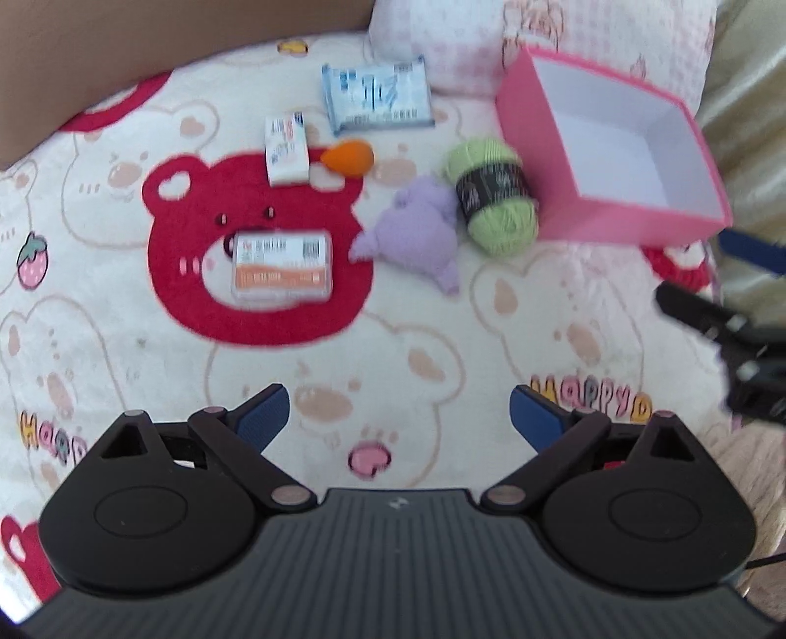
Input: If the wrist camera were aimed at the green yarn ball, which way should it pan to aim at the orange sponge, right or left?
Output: Left.
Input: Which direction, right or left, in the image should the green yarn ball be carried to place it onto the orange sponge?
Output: Left.
